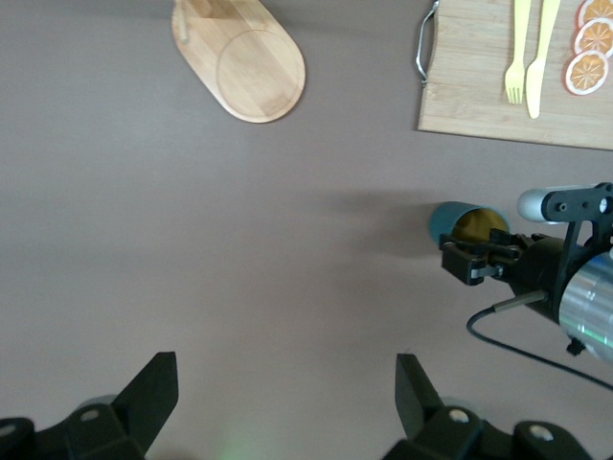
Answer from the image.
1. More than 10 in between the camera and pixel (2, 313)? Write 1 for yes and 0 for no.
1
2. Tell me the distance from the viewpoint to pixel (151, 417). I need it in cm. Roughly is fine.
13
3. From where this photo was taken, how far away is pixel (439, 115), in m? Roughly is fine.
0.54
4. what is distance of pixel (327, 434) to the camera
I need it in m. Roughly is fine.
0.65
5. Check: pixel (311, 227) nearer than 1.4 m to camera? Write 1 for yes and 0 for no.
1
